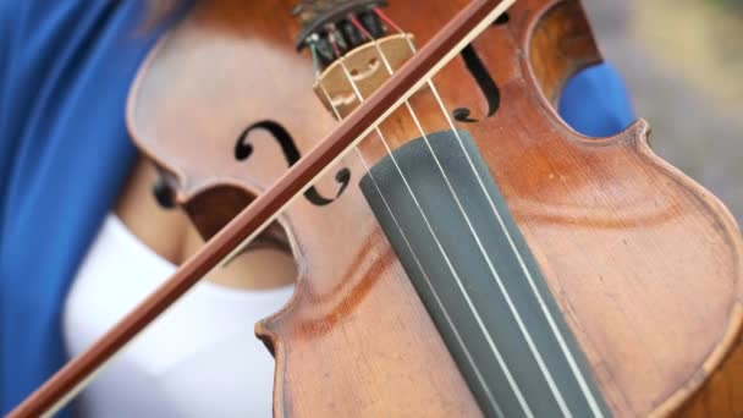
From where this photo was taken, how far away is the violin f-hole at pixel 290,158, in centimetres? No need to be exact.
44

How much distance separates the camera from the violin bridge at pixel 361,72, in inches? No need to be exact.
17

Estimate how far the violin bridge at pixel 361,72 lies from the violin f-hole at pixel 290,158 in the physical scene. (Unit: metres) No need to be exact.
0.04

